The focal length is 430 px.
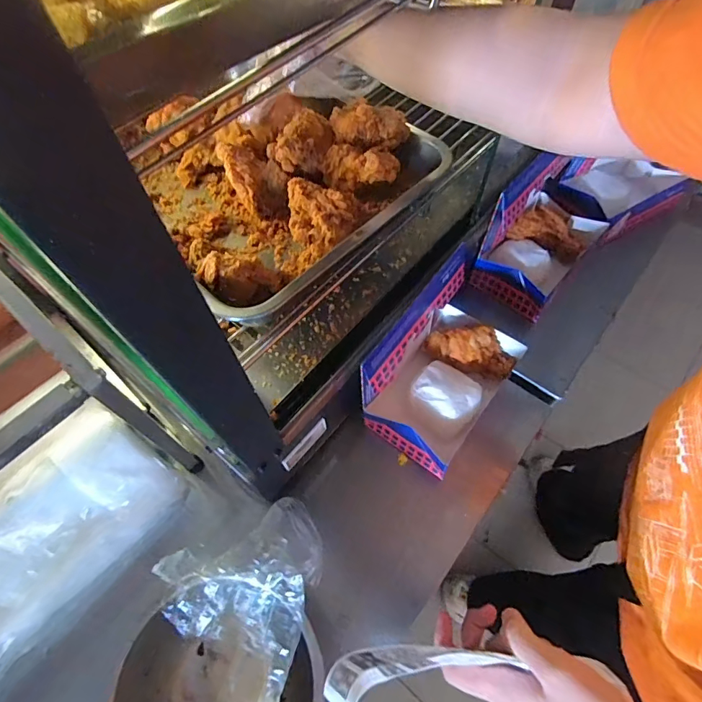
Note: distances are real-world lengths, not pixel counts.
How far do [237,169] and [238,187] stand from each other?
1.7 centimetres

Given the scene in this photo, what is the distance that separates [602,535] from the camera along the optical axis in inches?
44.91

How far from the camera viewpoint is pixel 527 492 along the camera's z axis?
1.223 meters

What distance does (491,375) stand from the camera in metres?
0.527

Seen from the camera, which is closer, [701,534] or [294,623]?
[701,534]

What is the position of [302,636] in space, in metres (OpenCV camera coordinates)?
(-0.041, 0.238, 0.359)

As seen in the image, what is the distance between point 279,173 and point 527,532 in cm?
115.1

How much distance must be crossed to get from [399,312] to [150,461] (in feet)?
1.018

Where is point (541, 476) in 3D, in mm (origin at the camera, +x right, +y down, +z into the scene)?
(546, 360, 1229)

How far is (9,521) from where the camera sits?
1.365ft

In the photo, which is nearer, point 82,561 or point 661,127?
point 661,127

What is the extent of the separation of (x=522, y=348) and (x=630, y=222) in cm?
30.8

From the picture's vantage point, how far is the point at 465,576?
1.105 m

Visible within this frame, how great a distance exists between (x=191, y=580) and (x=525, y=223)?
1.908ft

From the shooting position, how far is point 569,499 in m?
1.197

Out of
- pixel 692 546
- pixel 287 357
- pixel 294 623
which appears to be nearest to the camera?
pixel 692 546

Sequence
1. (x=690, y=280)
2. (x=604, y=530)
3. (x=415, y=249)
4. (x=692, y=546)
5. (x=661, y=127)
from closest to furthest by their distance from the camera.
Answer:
(x=661, y=127) < (x=692, y=546) < (x=415, y=249) < (x=604, y=530) < (x=690, y=280)

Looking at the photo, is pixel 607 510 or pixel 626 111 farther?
pixel 607 510

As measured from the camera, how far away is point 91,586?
437 millimetres

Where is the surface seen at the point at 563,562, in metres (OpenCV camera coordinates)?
(0.560, 0.558, 1.132)

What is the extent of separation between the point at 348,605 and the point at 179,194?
0.549 m

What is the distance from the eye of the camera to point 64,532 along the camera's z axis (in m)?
0.435

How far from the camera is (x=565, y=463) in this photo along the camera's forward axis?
1.203 meters
